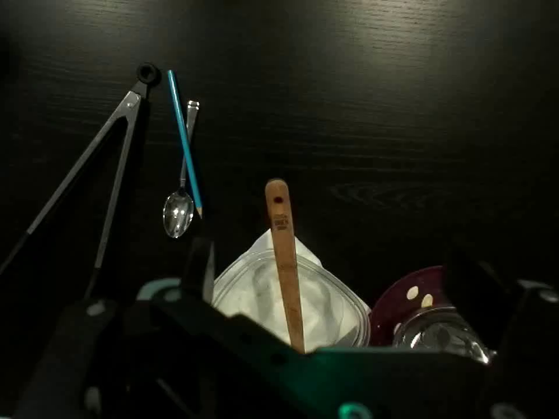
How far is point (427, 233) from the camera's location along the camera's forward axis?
521 mm

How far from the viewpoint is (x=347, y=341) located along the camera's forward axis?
53.0 cm

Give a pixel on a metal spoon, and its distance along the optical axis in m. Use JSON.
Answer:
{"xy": [178, 214], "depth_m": 0.515}

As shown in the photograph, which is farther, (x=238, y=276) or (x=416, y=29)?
(x=238, y=276)

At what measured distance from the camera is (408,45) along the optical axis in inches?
18.90

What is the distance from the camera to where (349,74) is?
48.6cm

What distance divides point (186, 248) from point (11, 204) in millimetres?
231

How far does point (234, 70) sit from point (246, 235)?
0.196 meters

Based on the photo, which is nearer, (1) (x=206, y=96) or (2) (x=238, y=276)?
(1) (x=206, y=96)

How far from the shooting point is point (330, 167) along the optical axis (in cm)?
50.6

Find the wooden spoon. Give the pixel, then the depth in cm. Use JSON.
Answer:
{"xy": [285, 256], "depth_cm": 42.4}

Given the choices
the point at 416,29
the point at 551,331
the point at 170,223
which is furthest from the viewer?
the point at 170,223

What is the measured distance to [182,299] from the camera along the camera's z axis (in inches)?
4.41

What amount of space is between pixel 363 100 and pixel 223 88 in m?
0.160

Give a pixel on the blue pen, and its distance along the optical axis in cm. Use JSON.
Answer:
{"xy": [184, 137], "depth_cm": 48.4}

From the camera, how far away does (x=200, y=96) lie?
1.612ft

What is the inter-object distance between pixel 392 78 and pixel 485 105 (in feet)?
0.345

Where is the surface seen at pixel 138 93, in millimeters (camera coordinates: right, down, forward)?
(-163, -134, 481)

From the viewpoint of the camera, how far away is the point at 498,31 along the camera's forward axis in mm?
476

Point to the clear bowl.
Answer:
(329,291)

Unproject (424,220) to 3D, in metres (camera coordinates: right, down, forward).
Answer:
(0.169, 0.013, 0.518)
